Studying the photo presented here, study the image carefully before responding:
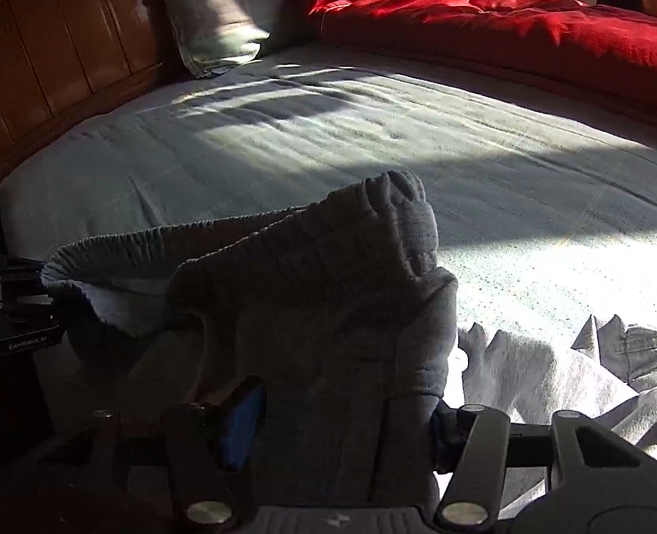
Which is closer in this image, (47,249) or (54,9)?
(47,249)

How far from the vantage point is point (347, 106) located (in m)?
0.678

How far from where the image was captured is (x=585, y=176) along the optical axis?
17.15 inches

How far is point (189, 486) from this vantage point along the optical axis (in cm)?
6.1

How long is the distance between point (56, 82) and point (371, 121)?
2.857 feet

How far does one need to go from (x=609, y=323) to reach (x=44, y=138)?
4.028 feet

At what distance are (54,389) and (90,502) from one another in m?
0.360

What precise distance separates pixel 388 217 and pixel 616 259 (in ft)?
0.990

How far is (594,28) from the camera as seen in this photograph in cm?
58.5

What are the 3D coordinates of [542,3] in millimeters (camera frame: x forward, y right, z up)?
(823, 518, 656)

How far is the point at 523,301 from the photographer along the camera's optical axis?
31.4 cm

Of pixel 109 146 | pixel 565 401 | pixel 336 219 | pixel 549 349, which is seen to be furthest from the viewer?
pixel 109 146

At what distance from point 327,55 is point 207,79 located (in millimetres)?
310

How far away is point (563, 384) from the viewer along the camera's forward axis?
0.222m

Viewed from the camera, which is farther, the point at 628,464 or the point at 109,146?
the point at 109,146

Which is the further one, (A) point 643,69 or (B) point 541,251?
(A) point 643,69

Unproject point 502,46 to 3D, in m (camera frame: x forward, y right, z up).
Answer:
(0.678, 0.317, 0.411)

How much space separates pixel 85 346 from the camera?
0.996ft

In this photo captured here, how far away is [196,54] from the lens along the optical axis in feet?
3.356

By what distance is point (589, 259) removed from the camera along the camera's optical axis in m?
0.335

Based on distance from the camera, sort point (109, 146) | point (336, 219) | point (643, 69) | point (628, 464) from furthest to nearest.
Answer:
point (109, 146) > point (643, 69) > point (336, 219) > point (628, 464)

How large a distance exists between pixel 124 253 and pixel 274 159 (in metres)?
0.326

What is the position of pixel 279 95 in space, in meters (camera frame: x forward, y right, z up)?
(0.777, -0.093, 0.327)
